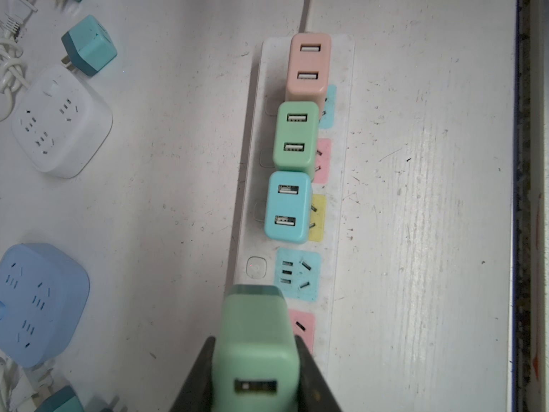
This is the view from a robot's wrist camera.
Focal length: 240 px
Query: Which way along the image's horizontal axis does the blue rounded socket block at pixel 34,304 need to go to meet the pale green plug? Reply with left or right.
Result: right
Query: With the gripper camera view in mind, would the empty blue socket be wider than 1 centimeter? Yes or no?
Result: yes
Query: Toward which side of the frame must the empty blue socket be moved to get to the blue rounded socket block at pixel 34,304? Say left or right.
Result: left
Query: If the robot picked up the empty blue socket and set it down at the pale green plug, would the object move farther from the camera or closer to the camera?
Result: closer
Query: To be at the blue rounded socket block at pixel 34,304, must the pale green plug go farther from the camera or closer to it?
Result: farther
